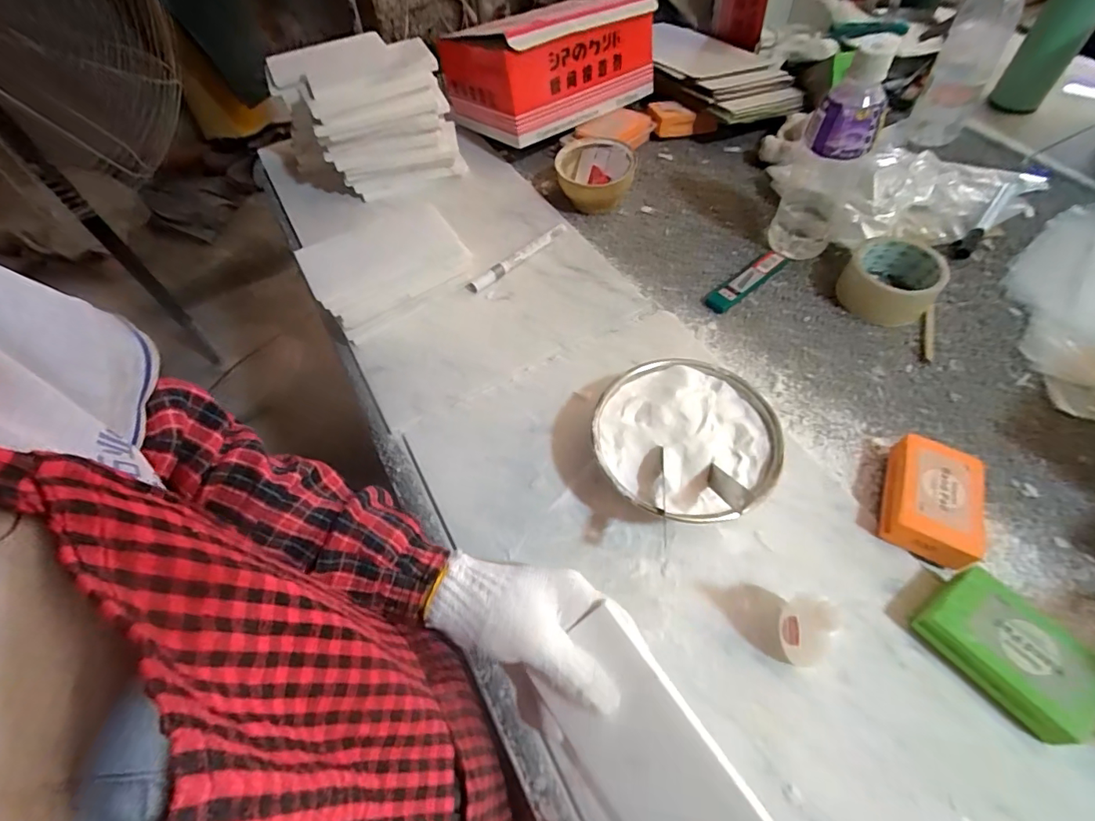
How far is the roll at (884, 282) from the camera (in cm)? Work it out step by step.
Edges: (835, 284), (947, 283)
True size parallel to the image plane: about 11.8 cm
Apparent size = sqrt((947 - 835)^2 + (284 - 283)^2) = 112 px
Focal length: about 510 px
Distance = focal length * true size / apparent size = 510 * 11.8 / 112 = 53.7 cm
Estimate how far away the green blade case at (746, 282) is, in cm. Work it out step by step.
Edges: (709, 309), (780, 255)
True size parallel to the image plane: about 10.0 cm
Apparent size = sqrt((780 - 709)^2 + (309 - 255)^2) = 89 px
Distance = focal length * true size / apparent size = 510 * 10.0 / 89 = 57.3 cm
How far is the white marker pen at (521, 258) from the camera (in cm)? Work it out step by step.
Edges: (469, 291), (565, 225)
True size parallel to the image plane: about 13.7 cm
Apparent size = sqrt((565 - 469)^2 + (291 - 225)^2) = 116 px
Distance = focal length * true size / apparent size = 510 * 13.7 / 116 = 60.2 cm
